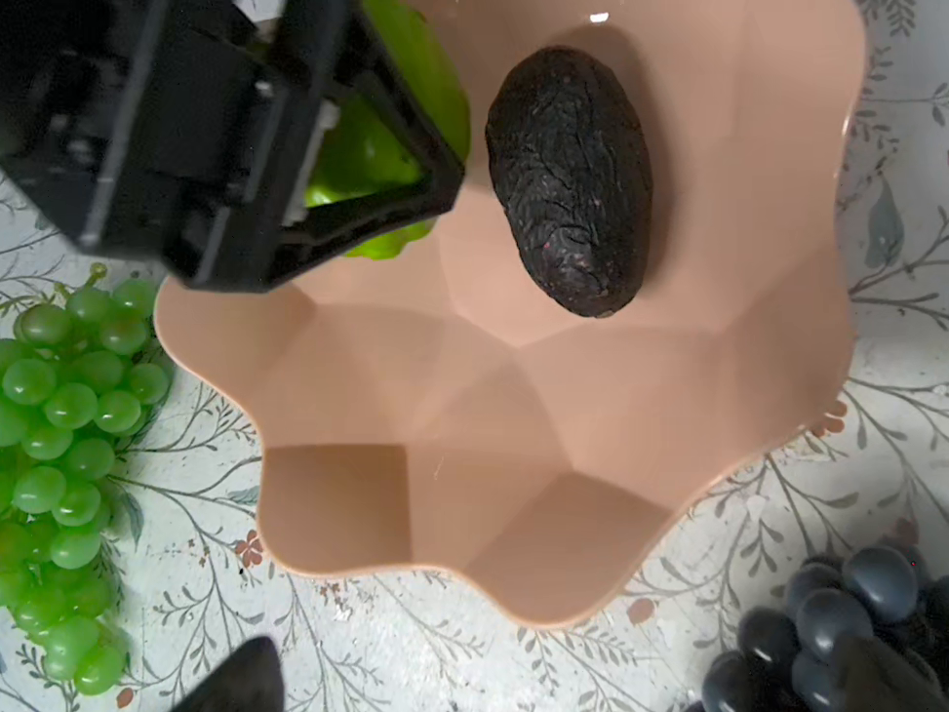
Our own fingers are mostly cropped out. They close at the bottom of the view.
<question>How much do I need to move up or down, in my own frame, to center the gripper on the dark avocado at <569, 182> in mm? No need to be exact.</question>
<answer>25 mm up</answer>
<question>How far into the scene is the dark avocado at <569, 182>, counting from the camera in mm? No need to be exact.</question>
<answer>About 215 mm</answer>
